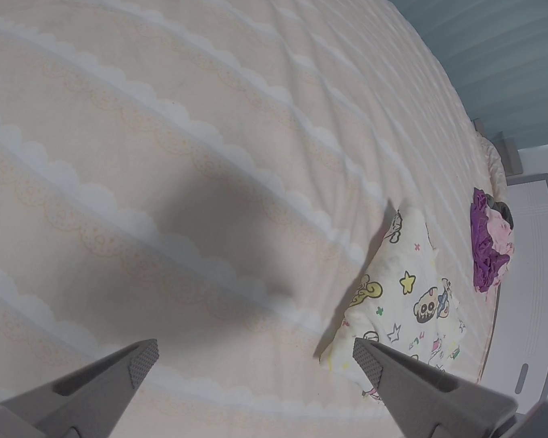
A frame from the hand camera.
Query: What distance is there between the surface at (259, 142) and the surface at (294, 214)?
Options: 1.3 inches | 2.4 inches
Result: 2.4 inches
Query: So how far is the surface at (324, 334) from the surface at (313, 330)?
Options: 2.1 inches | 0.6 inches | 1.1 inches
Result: 0.6 inches
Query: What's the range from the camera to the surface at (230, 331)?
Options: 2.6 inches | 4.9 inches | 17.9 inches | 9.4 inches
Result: 4.9 inches
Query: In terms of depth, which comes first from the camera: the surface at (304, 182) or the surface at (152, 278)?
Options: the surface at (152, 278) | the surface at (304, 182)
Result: the surface at (152, 278)
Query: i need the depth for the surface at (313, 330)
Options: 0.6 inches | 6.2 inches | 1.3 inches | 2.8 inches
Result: 6.2 inches
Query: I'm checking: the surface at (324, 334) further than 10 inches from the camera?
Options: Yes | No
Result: No
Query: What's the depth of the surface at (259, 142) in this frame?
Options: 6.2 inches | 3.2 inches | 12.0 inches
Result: 6.2 inches
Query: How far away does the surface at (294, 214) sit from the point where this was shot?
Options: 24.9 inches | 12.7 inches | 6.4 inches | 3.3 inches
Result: 6.4 inches
